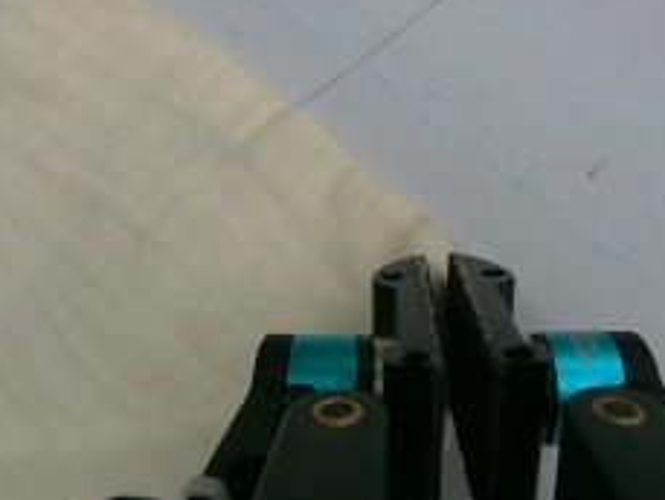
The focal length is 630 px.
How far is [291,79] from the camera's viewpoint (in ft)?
0.466

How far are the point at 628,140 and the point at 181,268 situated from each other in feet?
0.301

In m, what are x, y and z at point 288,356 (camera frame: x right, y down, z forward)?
(-0.006, 0.015, 0.086)

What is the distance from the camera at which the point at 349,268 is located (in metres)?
0.120

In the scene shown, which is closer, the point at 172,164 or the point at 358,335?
the point at 358,335

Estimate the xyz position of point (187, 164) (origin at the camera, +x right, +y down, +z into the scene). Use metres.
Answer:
(-0.030, -0.018, 0.136)

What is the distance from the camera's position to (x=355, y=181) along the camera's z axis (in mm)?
128

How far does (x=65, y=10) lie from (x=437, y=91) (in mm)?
95

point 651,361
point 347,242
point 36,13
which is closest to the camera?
point 651,361

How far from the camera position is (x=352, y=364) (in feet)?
0.276

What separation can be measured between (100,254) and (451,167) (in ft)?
0.237

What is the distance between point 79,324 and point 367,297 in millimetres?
58

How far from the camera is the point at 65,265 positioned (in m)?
0.129

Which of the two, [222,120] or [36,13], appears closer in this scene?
[222,120]

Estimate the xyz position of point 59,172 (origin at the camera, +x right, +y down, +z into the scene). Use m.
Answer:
(-0.058, -0.016, 0.139)

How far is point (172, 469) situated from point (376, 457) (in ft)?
0.188

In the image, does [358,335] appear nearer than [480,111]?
Yes

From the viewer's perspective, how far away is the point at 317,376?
8.4 centimetres

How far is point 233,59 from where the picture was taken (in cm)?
14.7

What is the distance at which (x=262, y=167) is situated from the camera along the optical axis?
0.436ft

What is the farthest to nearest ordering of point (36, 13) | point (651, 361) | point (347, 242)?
point (36, 13)
point (347, 242)
point (651, 361)

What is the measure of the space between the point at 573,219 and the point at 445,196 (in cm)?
2.5

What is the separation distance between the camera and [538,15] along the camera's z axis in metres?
0.141
